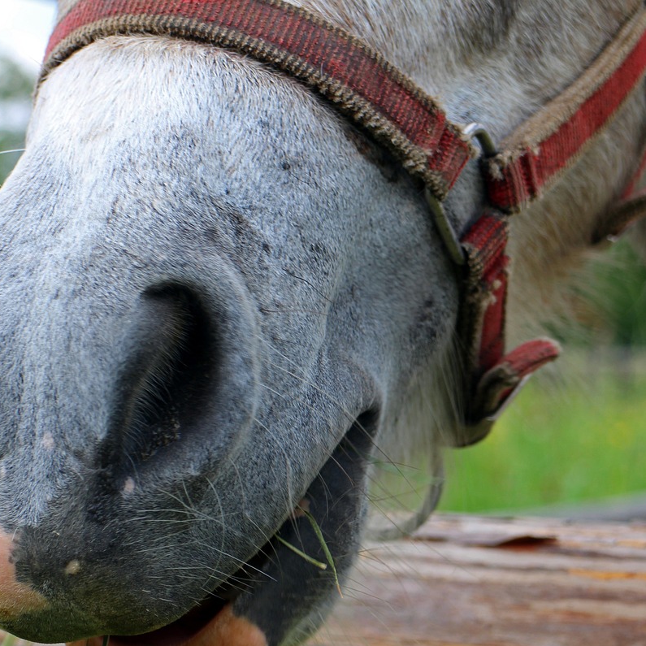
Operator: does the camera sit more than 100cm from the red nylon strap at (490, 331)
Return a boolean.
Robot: false
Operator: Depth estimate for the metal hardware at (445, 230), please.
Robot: 50.4cm
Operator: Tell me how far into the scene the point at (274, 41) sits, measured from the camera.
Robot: 45.1cm
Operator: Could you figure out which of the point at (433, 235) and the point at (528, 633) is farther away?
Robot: the point at (528, 633)
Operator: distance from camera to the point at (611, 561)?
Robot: 63.4cm
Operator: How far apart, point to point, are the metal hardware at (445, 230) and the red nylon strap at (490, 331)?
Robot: 7.7cm
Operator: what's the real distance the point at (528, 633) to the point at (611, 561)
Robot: 6.1cm
